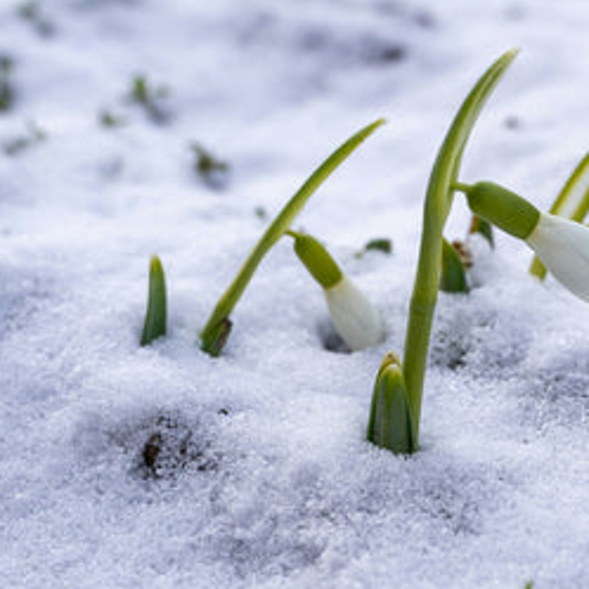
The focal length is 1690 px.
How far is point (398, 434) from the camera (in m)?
0.27
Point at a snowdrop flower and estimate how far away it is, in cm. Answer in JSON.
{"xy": [564, 249], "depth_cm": 25.9}
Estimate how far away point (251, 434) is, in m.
0.28
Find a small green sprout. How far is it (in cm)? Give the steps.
Pixel: (424, 289)
Edges: (386, 445), (509, 48)
Span in the image = sqrt((509 - 386)**2 + (445 - 48)**2) = 416 px
Real span ~ 6.6 cm
Distance from the camera = focal length * real span / span in the image = 1690 * 6.6 / 416 = 26.8 cm
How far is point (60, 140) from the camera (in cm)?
36.5
